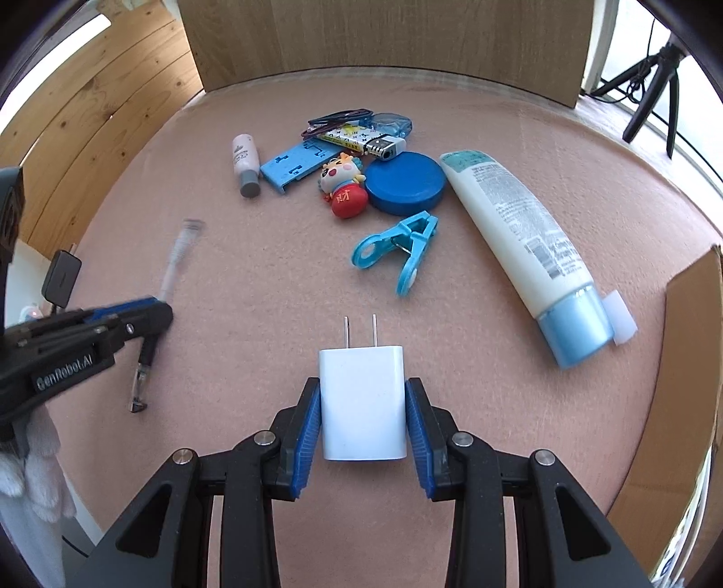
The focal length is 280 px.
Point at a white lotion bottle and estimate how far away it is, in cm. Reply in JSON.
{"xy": [548, 274], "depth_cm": 11.3}
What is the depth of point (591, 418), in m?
0.111
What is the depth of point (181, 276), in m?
0.179
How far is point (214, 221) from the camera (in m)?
0.192
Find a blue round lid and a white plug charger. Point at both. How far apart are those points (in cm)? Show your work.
Blue round lid: pixel (405, 184), depth: about 16.1 cm
White plug charger: pixel (362, 380), depth: about 10.9 cm
Difference in the image plane: about 11.0 cm
Depth difference = 16.1 - 10.9 = 5.2 cm
Total distance = sqrt(difference in the image plane^2 + depth difference^2) = sqrt(11.0^2 + 5.2^2) = 12.2 cm
